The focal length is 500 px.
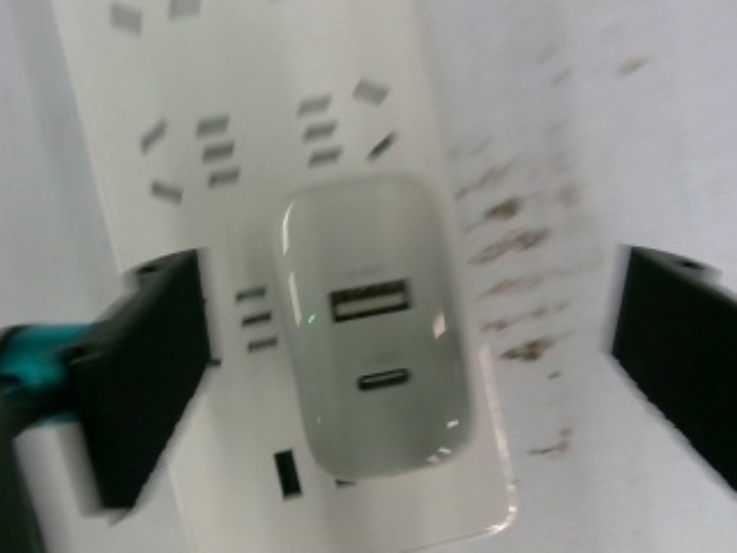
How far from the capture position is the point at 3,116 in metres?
0.143

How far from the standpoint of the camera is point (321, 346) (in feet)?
0.405

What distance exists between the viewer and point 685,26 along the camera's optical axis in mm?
157

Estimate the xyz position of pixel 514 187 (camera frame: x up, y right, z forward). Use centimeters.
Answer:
(2.8, 4.5, 15.6)

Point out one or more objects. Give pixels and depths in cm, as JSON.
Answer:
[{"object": "white power strip", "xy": [222, 173], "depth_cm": 12.2}, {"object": "white charger", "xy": [381, 330], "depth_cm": 12.3}]

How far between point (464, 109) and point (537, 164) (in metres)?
0.029

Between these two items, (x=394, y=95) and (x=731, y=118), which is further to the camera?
(x=731, y=118)

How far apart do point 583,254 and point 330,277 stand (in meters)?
0.085

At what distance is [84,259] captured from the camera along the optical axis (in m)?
0.148

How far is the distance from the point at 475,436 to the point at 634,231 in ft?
0.279

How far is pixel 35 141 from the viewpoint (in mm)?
144

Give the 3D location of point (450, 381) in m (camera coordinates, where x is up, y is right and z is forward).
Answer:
(-0.026, 0.021, 0.126)

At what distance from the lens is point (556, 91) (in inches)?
6.11

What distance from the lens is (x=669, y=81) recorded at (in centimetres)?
15.8

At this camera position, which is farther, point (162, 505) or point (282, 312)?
point (162, 505)

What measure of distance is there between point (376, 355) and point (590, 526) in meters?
0.104

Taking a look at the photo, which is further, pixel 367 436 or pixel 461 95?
pixel 461 95

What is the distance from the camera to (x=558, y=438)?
0.162m
